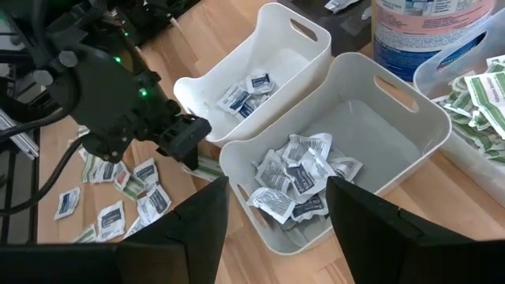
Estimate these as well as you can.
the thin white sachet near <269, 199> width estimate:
1.8 inches
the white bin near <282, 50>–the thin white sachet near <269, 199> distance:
9.3 inches
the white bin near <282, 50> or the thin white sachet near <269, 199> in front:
the thin white sachet
